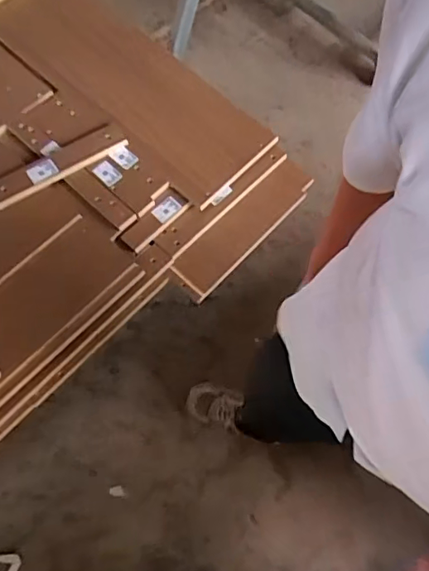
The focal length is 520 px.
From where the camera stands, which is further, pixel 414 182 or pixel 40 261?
pixel 40 261

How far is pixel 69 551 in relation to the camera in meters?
1.378

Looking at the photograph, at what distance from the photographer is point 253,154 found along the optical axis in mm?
1196

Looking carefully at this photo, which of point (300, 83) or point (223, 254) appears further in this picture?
point (300, 83)

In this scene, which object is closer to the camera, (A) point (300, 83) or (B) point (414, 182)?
(B) point (414, 182)

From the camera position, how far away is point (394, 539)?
1319 mm

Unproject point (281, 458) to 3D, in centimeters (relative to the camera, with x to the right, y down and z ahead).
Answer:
(18.5, 45.9, 139.3)

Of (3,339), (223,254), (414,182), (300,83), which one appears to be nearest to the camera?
(414,182)

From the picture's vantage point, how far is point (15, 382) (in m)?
1.092

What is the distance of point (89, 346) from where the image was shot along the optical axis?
1.148 meters

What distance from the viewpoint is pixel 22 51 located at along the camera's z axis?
52.37 inches

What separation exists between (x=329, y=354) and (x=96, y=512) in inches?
43.40

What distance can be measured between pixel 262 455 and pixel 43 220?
809 millimetres

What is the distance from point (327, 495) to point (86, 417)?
0.674 m

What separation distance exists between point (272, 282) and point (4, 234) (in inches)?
31.06

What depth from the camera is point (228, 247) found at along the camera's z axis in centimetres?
120.4

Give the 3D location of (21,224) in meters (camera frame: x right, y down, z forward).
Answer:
(-0.415, -0.136, 1.182)

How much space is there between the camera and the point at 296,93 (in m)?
1.819

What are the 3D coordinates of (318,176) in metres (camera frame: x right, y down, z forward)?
(0.343, -0.359, 1.649)

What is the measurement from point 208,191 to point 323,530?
35.94 inches

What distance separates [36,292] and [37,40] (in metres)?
0.637

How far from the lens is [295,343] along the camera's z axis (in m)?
0.624

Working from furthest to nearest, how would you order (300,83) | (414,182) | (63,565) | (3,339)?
(300,83) → (63,565) → (3,339) → (414,182)
